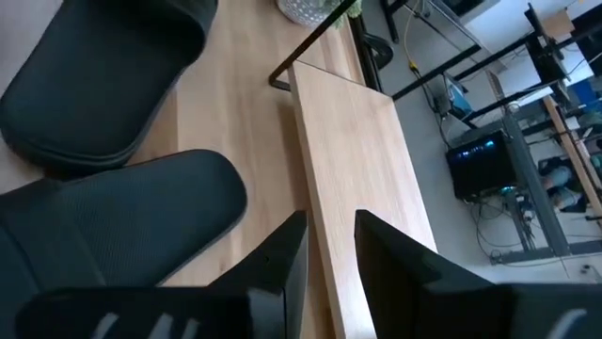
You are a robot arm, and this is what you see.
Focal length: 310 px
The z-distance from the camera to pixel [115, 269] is 7 in.
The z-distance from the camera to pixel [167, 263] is 8 in.
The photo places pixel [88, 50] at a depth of 9 in.
